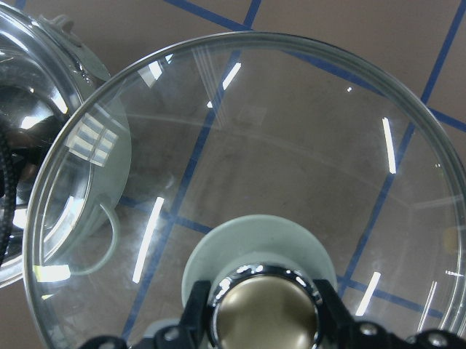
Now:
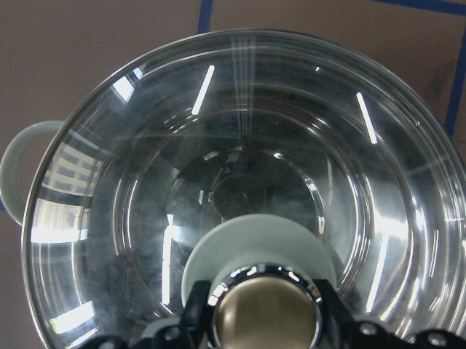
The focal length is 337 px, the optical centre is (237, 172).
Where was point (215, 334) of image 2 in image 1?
moved
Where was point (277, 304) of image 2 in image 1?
moved
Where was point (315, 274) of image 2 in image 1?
moved
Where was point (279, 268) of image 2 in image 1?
moved
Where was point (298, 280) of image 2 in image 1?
moved
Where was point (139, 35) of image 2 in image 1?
out of view
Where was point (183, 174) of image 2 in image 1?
out of view
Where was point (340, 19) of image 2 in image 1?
[135, 11]
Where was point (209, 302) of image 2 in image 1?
moved
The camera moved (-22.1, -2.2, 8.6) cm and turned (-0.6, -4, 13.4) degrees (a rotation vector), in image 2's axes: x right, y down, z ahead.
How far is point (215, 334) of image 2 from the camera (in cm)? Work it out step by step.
Match in image 1: it moved, so can't triangulate
Estimated depth ~ 12.1 cm
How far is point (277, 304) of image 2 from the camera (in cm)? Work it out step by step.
Match in image 1: it moved, so can't triangulate
Estimated depth ~ 12.0 cm
